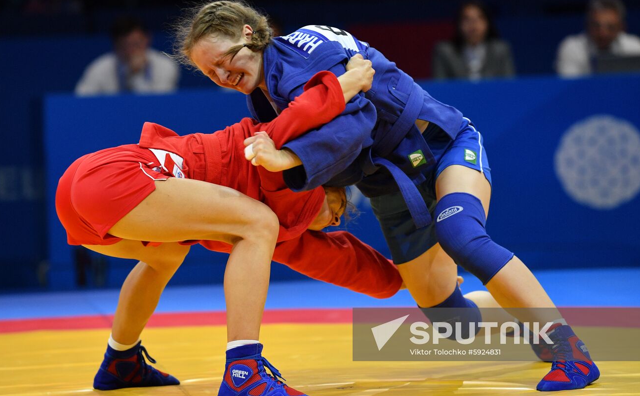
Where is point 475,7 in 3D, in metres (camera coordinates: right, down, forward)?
(1.15, -1.42, 12.48)

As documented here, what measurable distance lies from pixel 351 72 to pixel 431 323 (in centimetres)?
152

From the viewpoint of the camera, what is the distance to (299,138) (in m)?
5.01

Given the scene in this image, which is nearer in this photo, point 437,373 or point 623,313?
point 437,373

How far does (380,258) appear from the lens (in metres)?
6.28

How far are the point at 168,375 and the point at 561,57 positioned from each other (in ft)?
25.1

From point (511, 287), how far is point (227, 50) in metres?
1.16

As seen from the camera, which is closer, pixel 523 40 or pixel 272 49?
pixel 272 49

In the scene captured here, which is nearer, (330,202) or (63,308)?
(330,202)

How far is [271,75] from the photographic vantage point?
5356mm

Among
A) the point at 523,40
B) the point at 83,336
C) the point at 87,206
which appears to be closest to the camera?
the point at 87,206

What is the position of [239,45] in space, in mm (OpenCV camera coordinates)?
(-255, -482, 5317)

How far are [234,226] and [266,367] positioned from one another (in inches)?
17.0

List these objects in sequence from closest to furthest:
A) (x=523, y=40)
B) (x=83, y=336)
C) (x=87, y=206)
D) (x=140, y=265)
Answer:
1. (x=87, y=206)
2. (x=140, y=265)
3. (x=83, y=336)
4. (x=523, y=40)

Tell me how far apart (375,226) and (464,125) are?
509cm

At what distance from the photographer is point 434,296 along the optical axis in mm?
6210

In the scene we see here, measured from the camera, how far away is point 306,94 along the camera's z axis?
5.03 metres

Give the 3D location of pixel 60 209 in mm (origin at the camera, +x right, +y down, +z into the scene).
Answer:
(-785, 35, 5094)

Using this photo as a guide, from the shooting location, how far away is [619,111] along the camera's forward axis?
11.2 metres

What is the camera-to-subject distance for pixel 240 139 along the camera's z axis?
5.44 m

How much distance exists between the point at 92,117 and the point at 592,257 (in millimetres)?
3450

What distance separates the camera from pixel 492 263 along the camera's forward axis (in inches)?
202

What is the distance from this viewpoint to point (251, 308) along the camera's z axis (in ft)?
16.0
